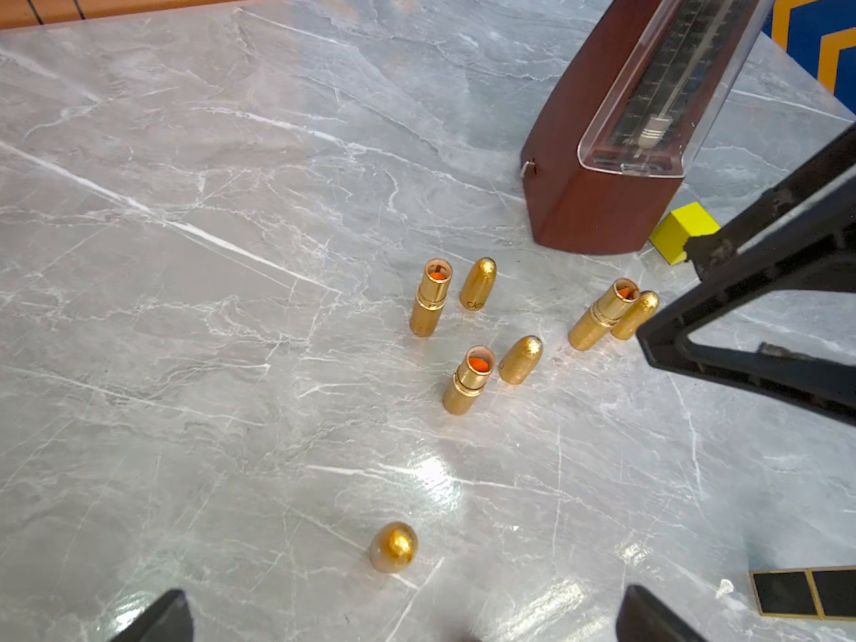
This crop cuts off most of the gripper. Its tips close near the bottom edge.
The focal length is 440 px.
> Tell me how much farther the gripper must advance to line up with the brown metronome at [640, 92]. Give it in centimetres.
24.3 cm.
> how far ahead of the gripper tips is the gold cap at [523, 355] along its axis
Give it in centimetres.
17.9 cm.
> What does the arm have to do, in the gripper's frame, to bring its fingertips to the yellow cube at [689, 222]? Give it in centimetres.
21.6 cm to the right / 2.5 cm up / 28.3 cm forward.
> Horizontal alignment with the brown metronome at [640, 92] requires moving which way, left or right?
Right.
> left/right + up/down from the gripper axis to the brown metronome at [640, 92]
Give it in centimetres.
14.1 cm to the right / 10.5 cm up.
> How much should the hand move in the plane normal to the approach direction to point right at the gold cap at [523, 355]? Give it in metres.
0.071 m to the right / 0.030 m down.
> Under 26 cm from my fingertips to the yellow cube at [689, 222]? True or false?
False.
